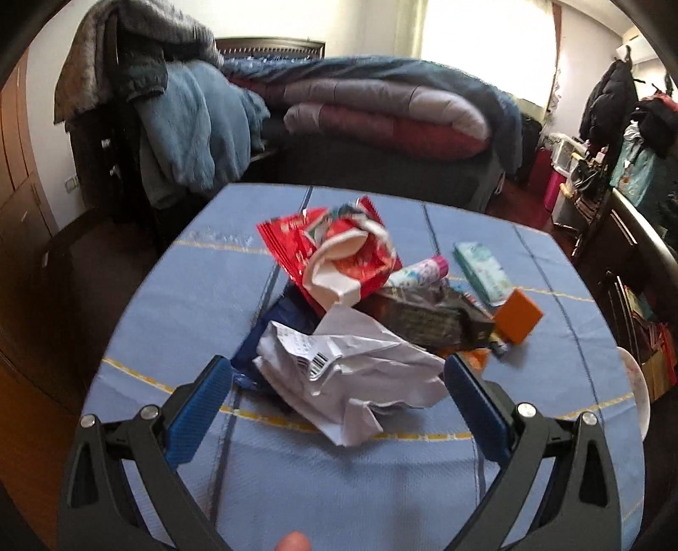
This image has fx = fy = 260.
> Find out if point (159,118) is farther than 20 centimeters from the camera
yes
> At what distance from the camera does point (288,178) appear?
about 76.0 centimeters
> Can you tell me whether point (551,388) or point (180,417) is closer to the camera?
point (180,417)
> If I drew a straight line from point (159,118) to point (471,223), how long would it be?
about 60.2 centimeters
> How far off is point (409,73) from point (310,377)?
about 63.3 centimeters
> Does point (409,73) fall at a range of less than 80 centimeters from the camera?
yes
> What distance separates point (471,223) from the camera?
about 34.0 centimeters
